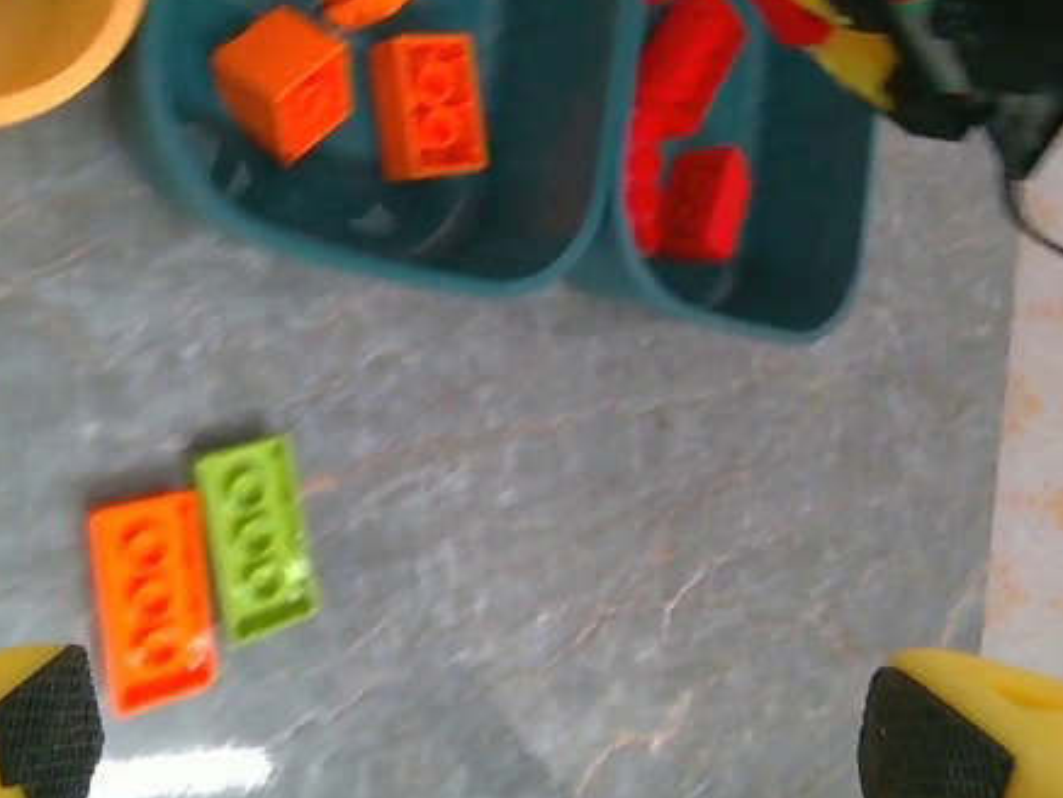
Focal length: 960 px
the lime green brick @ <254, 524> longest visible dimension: 6.4 cm
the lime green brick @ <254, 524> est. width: 3.3 cm
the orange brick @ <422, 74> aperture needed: 3.8 cm
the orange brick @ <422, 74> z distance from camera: 33.8 cm
